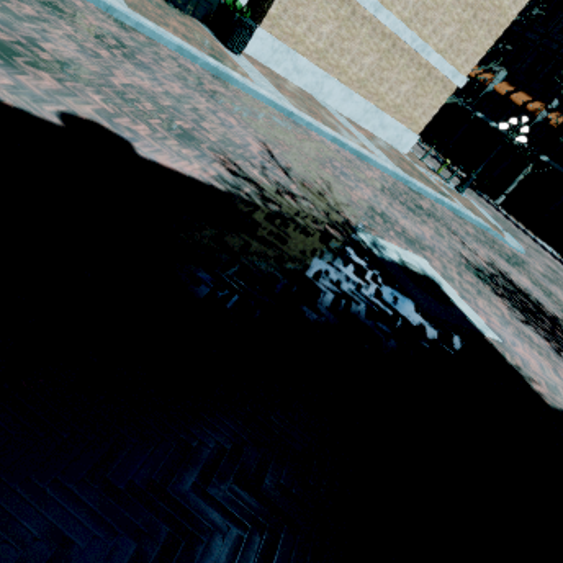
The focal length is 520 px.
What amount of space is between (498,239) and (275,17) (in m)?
11.0

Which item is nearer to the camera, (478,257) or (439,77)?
(478,257)

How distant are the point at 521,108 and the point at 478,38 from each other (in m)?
21.1

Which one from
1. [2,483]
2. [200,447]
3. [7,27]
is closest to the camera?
[2,483]

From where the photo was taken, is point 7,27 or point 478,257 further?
point 478,257

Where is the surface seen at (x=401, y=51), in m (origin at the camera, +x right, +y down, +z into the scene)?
(4.20, -8.44, 21.11)

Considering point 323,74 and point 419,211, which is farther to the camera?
point 323,74

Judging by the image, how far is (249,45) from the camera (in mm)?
18151

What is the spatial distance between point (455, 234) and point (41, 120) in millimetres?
12241

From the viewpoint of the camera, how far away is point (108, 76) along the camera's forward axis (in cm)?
697

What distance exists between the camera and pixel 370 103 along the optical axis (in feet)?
71.8

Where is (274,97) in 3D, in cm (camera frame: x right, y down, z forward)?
(-32, -459, 1371)

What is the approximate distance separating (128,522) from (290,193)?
6.29 m

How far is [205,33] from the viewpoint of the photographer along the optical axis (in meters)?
15.9

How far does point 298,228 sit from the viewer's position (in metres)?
6.81

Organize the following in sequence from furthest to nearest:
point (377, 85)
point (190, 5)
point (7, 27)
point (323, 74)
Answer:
point (377, 85)
point (323, 74)
point (190, 5)
point (7, 27)

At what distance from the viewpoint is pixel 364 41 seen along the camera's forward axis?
66.0 feet

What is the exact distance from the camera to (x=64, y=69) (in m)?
6.07

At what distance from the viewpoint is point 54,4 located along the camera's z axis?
8.25 metres

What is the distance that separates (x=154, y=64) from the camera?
30.1 feet

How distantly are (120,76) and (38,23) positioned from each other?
1.24 metres

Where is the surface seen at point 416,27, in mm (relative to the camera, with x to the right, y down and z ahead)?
(4613, -9097, 20701)

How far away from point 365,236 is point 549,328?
5849 mm
